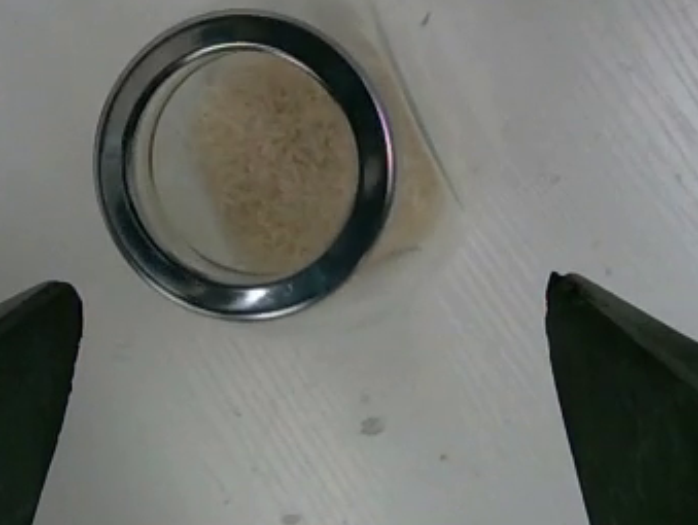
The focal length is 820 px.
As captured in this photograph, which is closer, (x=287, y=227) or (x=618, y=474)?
(x=618, y=474)

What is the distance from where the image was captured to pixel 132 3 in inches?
10.95

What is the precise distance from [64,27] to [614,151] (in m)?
0.195

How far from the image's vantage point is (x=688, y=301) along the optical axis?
0.874ft

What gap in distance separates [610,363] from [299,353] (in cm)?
18.2

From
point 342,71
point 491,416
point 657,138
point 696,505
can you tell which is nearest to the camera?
point 696,505

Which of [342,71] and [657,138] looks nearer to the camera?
[342,71]

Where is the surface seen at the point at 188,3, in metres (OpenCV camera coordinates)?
(-0.056, -0.090, 0.275)

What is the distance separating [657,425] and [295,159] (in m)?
0.178

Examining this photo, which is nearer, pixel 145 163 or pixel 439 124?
pixel 145 163

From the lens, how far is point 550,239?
27.0 cm

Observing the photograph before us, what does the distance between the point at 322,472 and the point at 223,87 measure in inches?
5.46

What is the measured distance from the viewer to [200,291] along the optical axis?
0.183 metres

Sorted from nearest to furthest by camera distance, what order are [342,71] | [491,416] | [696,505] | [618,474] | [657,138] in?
[696,505] < [618,474] < [342,71] < [657,138] < [491,416]

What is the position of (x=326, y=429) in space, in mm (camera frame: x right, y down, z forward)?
(-8, 58, 292)

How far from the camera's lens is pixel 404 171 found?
0.273 metres

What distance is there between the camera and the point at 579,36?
25.8cm

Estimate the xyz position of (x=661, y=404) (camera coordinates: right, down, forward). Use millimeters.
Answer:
(37, 17, 98)

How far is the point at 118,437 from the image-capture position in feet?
1.000

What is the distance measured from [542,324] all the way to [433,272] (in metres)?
0.040

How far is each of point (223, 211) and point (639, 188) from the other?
13.6cm

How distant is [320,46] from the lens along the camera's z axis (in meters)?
0.168

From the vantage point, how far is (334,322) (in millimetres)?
286
